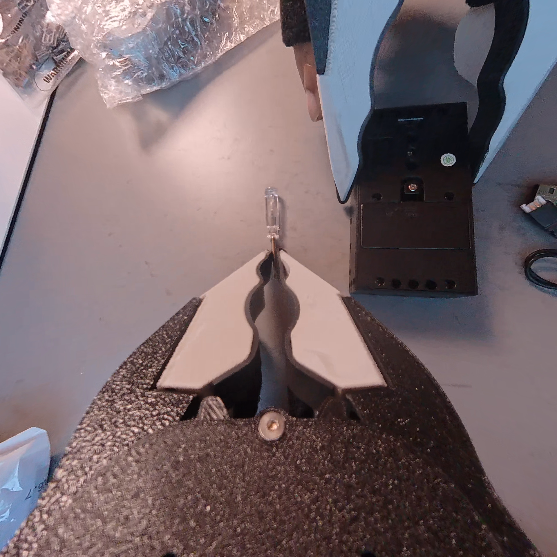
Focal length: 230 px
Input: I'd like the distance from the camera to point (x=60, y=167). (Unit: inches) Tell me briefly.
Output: Looking through the camera, point (x=60, y=167) is about 7.6 in away.
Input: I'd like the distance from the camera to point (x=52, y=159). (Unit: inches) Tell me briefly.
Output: Looking through the camera, point (x=52, y=159) is about 7.7 in away.
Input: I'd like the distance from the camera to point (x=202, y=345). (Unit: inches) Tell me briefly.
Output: Looking through the camera, point (x=202, y=345) is about 3.0 in away.
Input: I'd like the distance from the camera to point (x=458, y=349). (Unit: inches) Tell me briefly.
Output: Looking through the camera, point (x=458, y=349) is about 5.1 in away.
